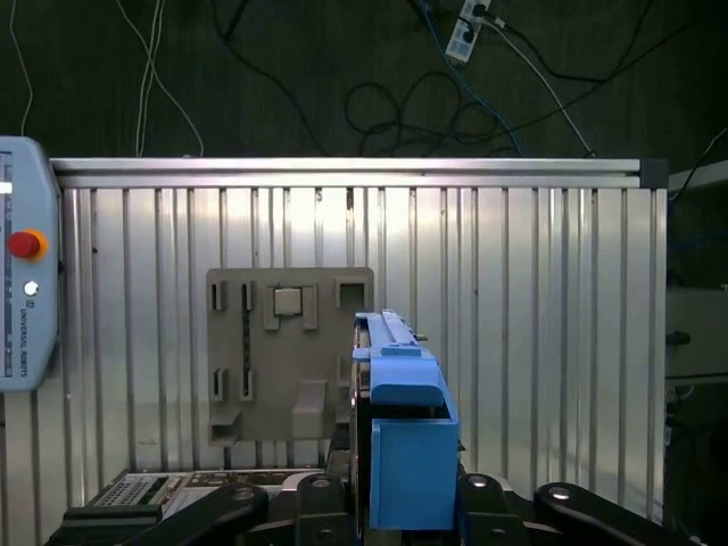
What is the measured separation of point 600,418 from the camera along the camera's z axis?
0.596 meters

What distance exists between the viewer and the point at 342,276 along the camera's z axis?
564mm

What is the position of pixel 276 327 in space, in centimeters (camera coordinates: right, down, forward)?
(-10.4, 6.0, 55.6)

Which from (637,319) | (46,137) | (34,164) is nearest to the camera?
(34,164)

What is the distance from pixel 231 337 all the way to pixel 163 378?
105 mm

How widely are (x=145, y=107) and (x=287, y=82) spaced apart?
0.445 meters

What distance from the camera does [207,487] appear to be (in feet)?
1.698

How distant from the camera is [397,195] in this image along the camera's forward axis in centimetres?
57.8

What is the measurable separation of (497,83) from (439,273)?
3.577 feet

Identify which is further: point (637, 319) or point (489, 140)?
point (489, 140)

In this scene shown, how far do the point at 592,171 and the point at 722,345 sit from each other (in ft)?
2.584

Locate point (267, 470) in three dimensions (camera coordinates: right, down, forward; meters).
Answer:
(-0.118, 0.243, 0.569)

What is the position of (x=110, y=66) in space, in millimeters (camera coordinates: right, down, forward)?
(-770, -651, 1372)

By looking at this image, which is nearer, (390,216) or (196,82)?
(390,216)

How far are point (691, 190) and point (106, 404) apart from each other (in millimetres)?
1604

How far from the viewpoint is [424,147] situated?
1.419 m

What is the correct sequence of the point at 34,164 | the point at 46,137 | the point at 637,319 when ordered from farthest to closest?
1. the point at 46,137
2. the point at 637,319
3. the point at 34,164

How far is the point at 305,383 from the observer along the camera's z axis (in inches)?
22.38

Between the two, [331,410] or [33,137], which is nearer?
[331,410]

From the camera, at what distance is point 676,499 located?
150.1cm

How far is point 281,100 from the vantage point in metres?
1.391

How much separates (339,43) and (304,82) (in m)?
0.163

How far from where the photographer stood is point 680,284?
148.2 cm
